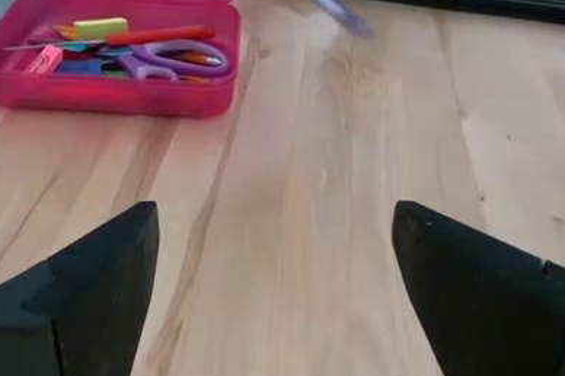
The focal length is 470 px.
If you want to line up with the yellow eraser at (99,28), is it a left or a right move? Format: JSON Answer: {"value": "left"}
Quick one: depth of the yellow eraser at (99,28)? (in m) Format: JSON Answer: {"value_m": 0.444}
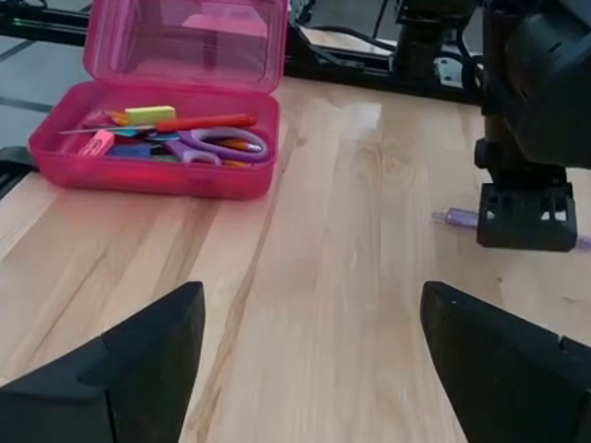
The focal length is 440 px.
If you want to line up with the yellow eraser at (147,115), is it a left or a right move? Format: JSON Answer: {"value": "left"}
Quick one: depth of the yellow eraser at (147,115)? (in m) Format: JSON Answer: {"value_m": 0.438}
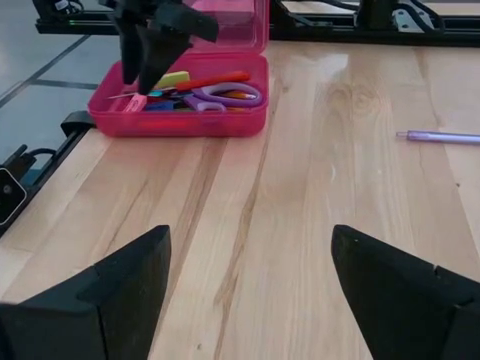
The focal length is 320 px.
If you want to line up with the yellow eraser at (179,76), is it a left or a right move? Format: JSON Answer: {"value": "left"}
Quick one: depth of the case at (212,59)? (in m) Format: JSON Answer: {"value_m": 0.455}
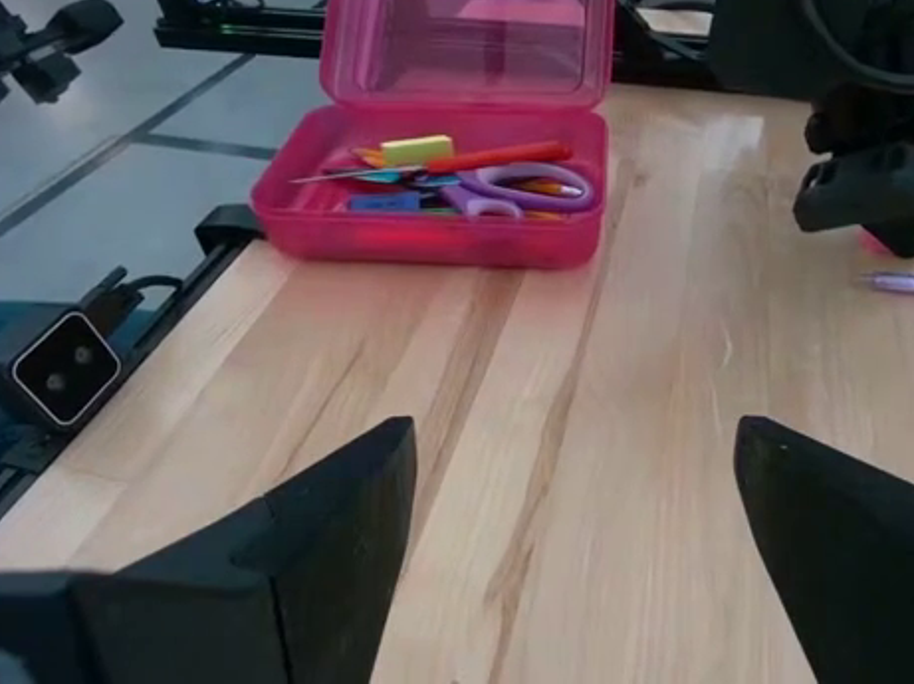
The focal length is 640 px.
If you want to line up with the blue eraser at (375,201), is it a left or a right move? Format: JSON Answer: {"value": "left"}
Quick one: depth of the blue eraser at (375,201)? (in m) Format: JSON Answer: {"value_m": 0.416}
